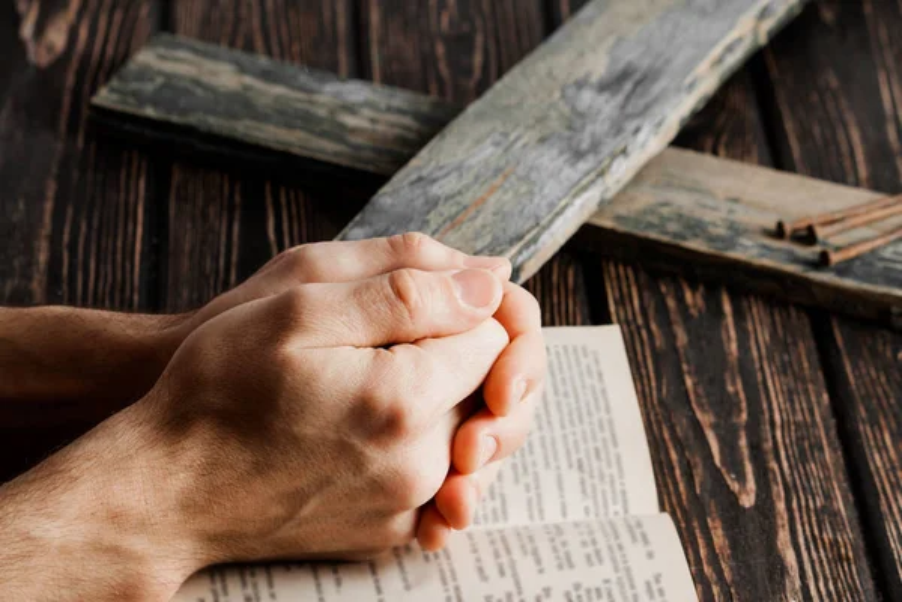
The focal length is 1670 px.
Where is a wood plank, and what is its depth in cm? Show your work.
Pixel: (265, 110)
Edge pixels: (105, 86), (436, 131)
Size in the image = sqrt((436 - 105)^2 + (131 - 86)^2) = 334 px
Real size ≈ 18.0 cm
Distance = focal length * real size / size in the image = 1670 * 18.0 / 334 = 90.0 cm
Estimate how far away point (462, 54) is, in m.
0.993
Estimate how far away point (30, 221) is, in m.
0.864
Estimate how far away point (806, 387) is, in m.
0.797
